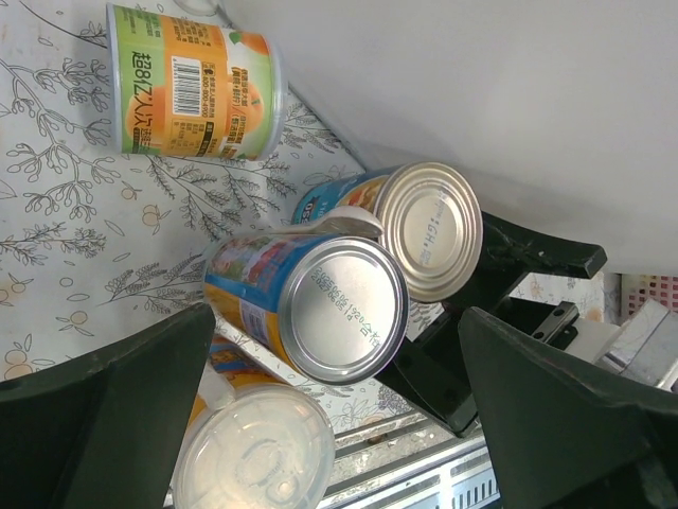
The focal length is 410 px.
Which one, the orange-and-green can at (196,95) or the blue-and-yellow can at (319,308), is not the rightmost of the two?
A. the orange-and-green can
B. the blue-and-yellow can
A
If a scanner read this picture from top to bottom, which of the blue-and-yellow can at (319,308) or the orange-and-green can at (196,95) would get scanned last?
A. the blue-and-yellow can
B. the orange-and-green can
A
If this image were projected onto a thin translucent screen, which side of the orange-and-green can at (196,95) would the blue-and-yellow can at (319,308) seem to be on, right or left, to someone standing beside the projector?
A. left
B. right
B
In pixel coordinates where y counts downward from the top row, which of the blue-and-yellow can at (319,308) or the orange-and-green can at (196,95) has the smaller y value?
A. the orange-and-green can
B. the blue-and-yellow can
A
